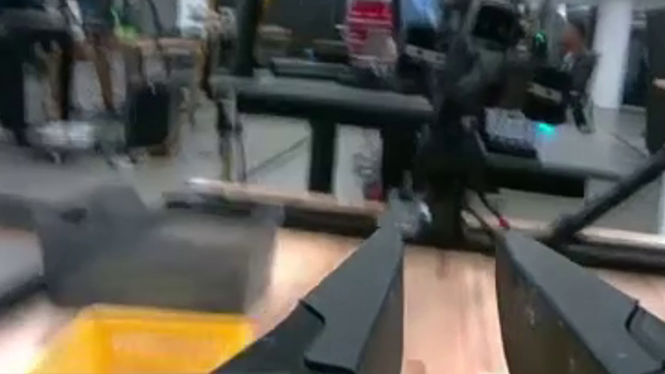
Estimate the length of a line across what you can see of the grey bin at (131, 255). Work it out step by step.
Real span ≈ 19.7 cm
Edges: (42, 244), (272, 255)
Span in the image = √((272 - 42)² + (255 - 244)²) = 230 px
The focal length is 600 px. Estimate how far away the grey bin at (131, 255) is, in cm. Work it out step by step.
Distance from the camera = focal length × real span / span in the image = 600 × 19.7 / 230 = 51.4 cm
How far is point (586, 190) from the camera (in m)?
1.081
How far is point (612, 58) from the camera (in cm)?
503.8
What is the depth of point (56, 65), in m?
4.517
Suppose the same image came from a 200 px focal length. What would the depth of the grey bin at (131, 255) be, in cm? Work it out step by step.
Distance from the camera = focal length × real span / span in the image = 200 × 19.7 / 230 = 17.1 cm
